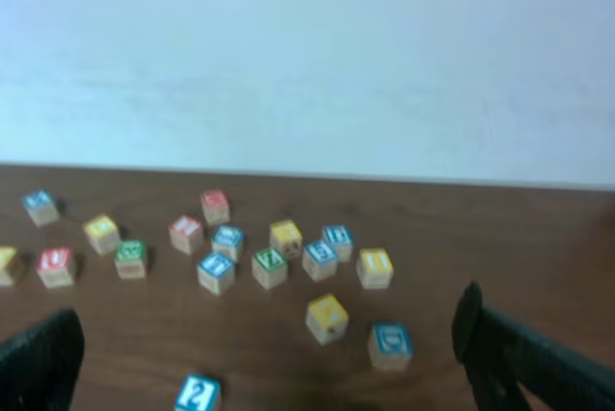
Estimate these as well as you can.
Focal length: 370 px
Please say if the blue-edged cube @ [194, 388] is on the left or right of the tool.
Left, I think.
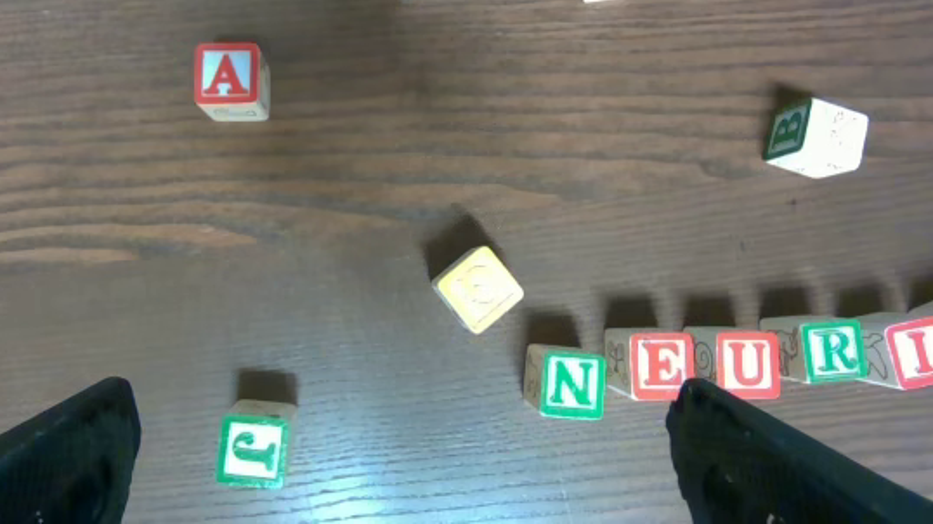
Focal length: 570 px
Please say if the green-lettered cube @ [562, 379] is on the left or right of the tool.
Right, I think.
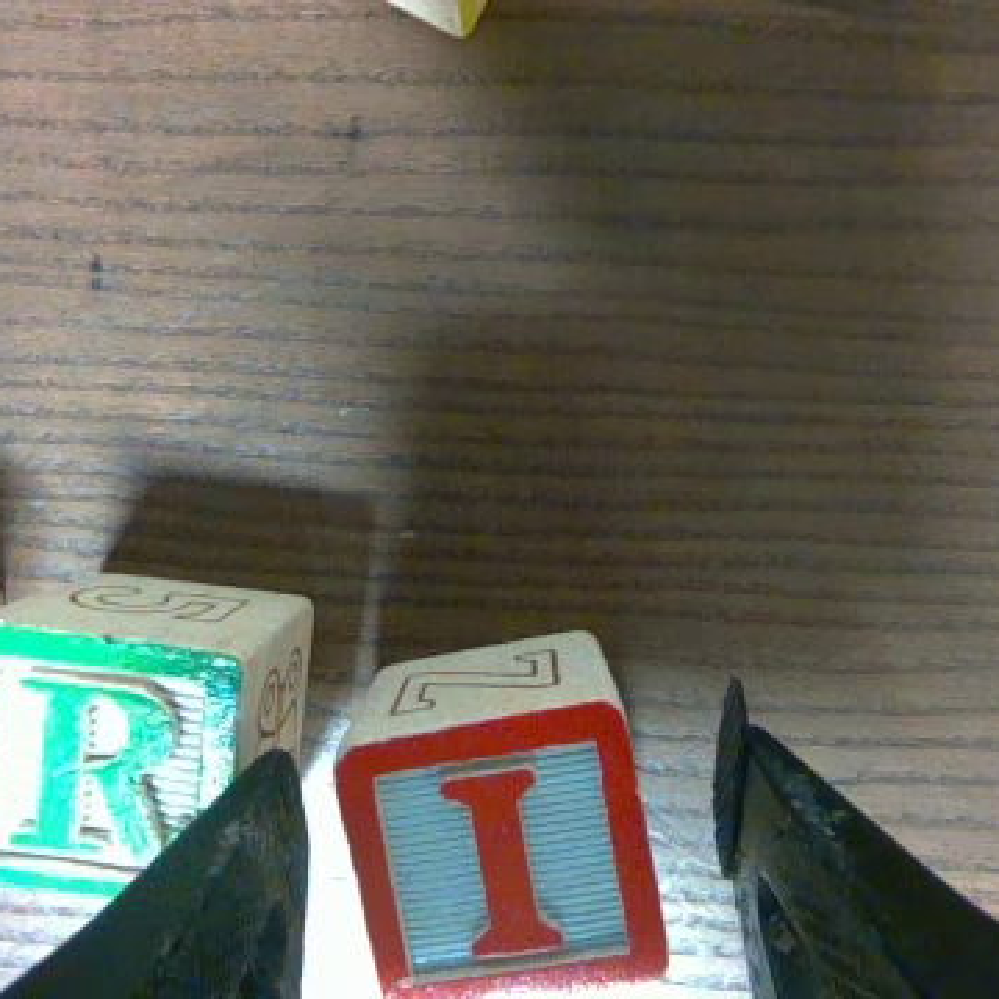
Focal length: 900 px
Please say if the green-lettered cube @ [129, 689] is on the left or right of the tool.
Left, I think.
